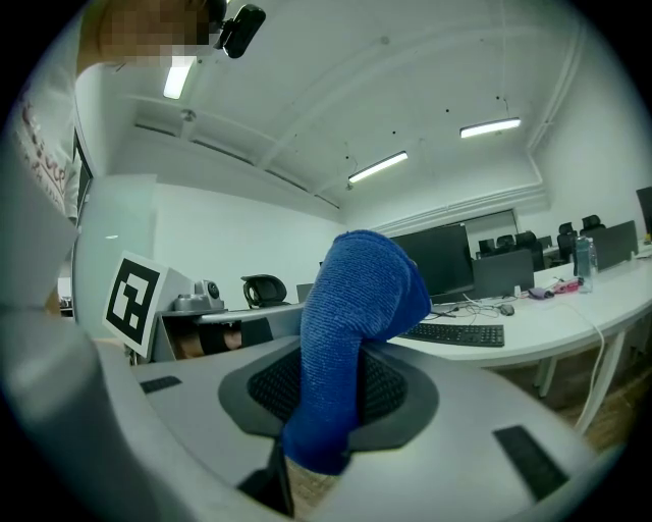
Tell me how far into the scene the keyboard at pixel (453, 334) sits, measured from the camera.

44.0 centimetres

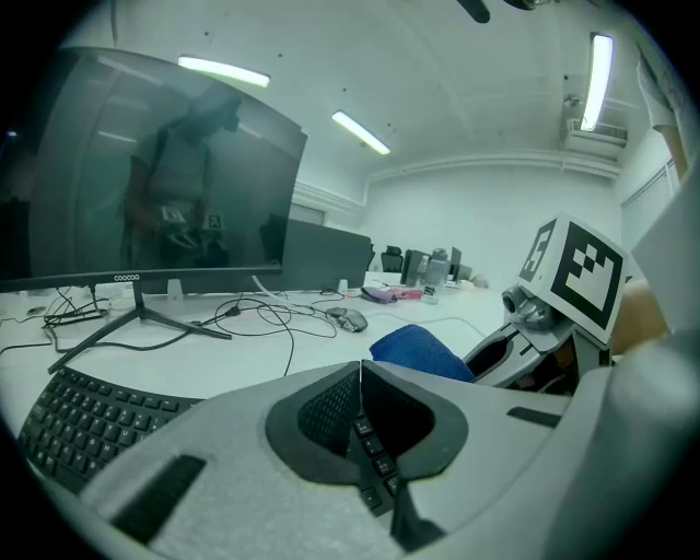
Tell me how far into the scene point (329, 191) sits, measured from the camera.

307.0 centimetres

